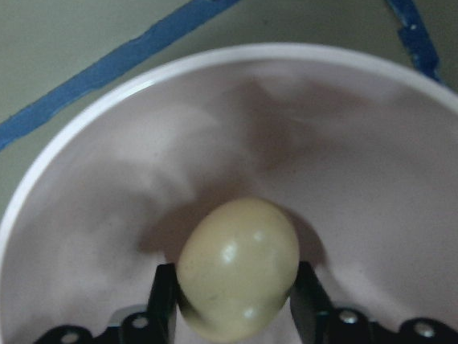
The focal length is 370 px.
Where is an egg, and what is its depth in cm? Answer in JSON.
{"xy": [239, 259], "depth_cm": 13.4}
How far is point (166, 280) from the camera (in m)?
0.14
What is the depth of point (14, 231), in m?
0.12
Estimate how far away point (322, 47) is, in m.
0.15
